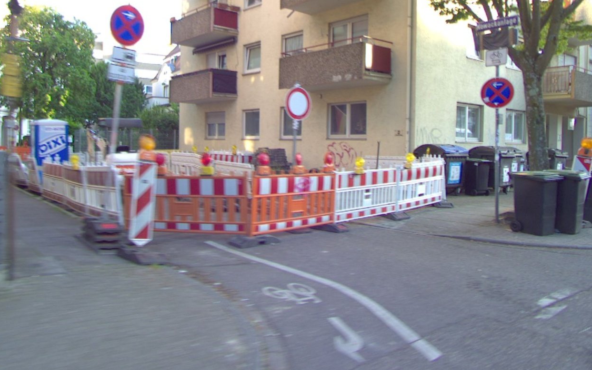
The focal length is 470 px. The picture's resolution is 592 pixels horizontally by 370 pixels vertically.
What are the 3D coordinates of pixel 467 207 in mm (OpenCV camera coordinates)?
(3871, 475, 11457)

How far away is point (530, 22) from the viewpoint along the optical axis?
9.88 metres

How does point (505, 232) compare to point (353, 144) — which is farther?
point (353, 144)

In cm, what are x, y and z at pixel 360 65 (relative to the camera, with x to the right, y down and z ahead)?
(188, -340, 1402)

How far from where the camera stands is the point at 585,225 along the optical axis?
9.13m

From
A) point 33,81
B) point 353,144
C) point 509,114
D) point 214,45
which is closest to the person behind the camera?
point 353,144

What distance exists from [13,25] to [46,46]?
47.9 meters

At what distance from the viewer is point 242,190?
7411 mm

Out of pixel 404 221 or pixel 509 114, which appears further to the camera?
pixel 509 114

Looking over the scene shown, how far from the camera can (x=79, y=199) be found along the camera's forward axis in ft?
31.8

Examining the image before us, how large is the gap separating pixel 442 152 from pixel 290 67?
6.18m

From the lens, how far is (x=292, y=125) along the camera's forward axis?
753 inches

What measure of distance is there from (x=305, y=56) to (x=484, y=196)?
6729 millimetres

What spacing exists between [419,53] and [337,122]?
3.83 m

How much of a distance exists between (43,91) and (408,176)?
41339mm

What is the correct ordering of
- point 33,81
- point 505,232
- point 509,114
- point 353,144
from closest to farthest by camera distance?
point 505,232 → point 353,144 → point 509,114 → point 33,81

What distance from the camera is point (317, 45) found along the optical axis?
56.4ft

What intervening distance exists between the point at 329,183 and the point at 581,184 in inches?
171

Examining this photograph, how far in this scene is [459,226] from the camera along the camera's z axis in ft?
30.8

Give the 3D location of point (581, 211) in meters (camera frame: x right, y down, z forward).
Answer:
(4.92, 0.41, 9.01)

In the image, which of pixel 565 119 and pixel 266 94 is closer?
pixel 266 94

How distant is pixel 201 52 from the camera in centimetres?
2276

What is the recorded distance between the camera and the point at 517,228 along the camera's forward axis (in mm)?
9187
